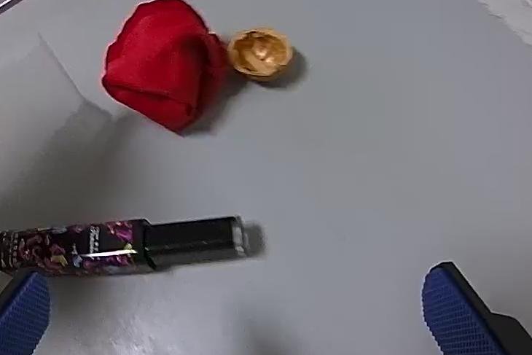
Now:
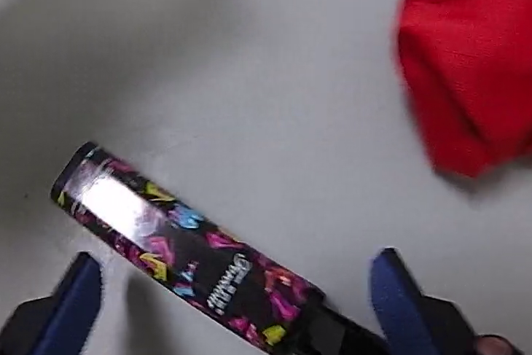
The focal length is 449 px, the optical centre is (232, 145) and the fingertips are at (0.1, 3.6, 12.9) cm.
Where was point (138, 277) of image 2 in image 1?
[60, 276]
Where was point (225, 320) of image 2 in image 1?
[105, 261]
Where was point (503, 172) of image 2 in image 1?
[221, 106]
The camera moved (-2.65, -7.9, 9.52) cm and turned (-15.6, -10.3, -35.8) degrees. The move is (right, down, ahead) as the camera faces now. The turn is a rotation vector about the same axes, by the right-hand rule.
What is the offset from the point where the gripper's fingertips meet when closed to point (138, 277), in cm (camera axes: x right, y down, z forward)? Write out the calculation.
Match in image 1: (60, 276)
Lens distortion: large, but it has little effect on this depth
Without the rotation = (60, 276) rotated by (15.6, 10.3, 35.8) degrees = (140, 62)
Shift in y = 62 - 277 = -215 px
Pixels from centre = 62 - 145 = -83 px
Depth = (focal length * move down - pixels from centre * move ahead) / shift = (449 * (-7.9) - (-83) * 9.52) / (-215) = (-3547.1 - (-790.16)) / (-215) = -2756.94 / (-215) = 12.8 cm
Right of the camera: about -2.8 cm
Down from the camera: about 3.9 cm
Offset = (right, down, depth) - fingertips = (-2.8, 3.9, 12.8) - (0.1, 3.6, 12.9) = (-2.9, 0.3, -0.1) cm
Between the fingers? maybe
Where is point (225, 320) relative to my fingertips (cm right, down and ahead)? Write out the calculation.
Match in image 1: (105, 261)
Lens distortion: small
Without the rotation = (105, 261) rotated by (15.6, 10.3, 35.8) degrees = (180, 75)
Shift in y = 75 - 320 = -245 px
Pixels from centre = 75 - 145 = -70 px
Depth = (focal length * move down - pixels from centre * move ahead) / shift = (449 * (-7.9) - (-70) * 9.52) / (-245) = (-3547.1 - (-666.4)) / (-245) = -2880.7 / (-245) = 11.8 cm
Right of the camera: about -0.2 cm
Down from the camera: about 4.9 cm
Offset = (right, down, depth) - fingertips = (-0.2, 4.9, 11.8) - (0.1, 3.6, 12.9) = (-0.3, 1.3, -1.1) cm
Between the fingers? yes
